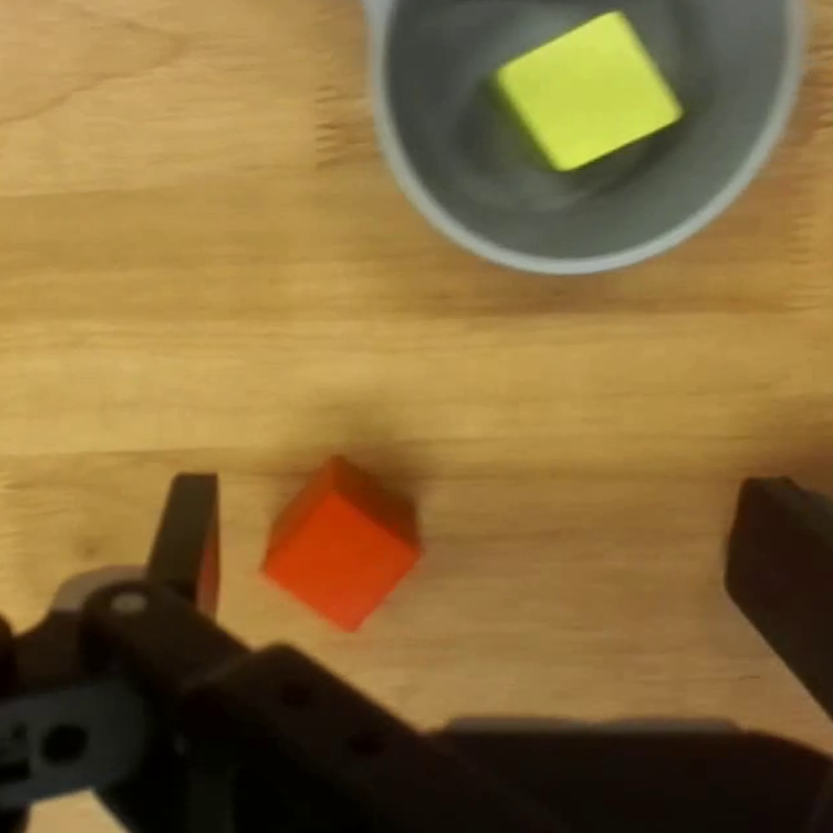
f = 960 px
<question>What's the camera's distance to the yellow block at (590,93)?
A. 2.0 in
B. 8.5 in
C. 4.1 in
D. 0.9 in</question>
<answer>B</answer>
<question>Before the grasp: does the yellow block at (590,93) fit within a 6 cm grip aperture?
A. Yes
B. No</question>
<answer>A</answer>
